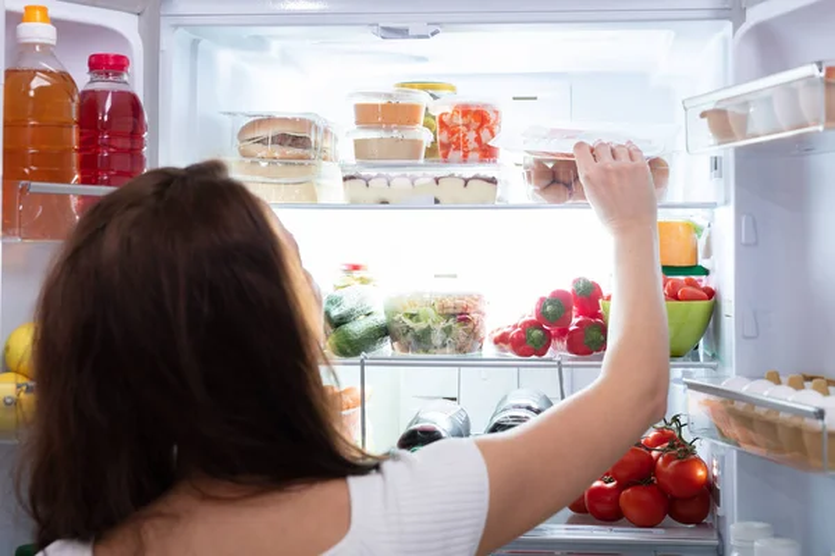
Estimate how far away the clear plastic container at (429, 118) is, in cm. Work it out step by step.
Edges: (404, 81), (438, 160)
True span ≈ 19.8 cm
Span in the image = √((438 − 404)² + (160 − 81)²) = 86 px
Focal length ≈ 1040 px
Distance from the camera = focal length × true span ÷ span in the image = 1040 × 19.8 ÷ 86 = 239.4 cm
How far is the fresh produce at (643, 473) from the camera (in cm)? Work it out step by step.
Edges: (569, 507), (711, 506)
True span ≈ 29.4 cm
Span in the image = √((711 − 569)² + (507 − 506)²) = 142 px
Distance from the camera = focal length × true span ÷ span in the image = 1040 × 29.4 ÷ 142 = 215.3 cm
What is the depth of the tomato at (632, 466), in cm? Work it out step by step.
Edges: (618, 484), (650, 452)
True span ≈ 9.6 cm
Span in the image = √((650 − 618)² + (484 − 452)²) = 45 px
Distance from the camera = focal length × true span ÷ span in the image = 1040 × 9.6 ÷ 45 = 221.9 cm
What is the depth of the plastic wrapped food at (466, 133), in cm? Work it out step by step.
Edges: (436, 128), (500, 128)
True span ≈ 13.9 cm
Span in the image = 500 − 436 = 64 px
Distance from the camera = focal length × true span ÷ span in the image = 1040 × 13.9 ÷ 64 = 225.9 cm
